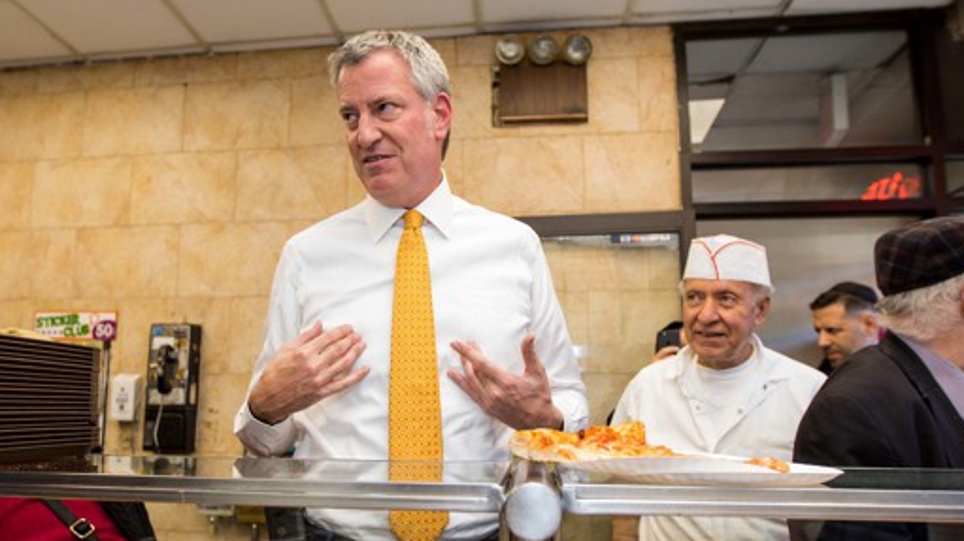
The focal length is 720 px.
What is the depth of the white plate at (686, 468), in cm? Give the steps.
Edge pixels: (576, 470), (841, 470)
True size ~ 33.2 cm
Size in pixels = 841 - 576 = 265 px
Depth = focal length * true size / size in pixels = 720 * 33.2 / 265 = 90.2 cm
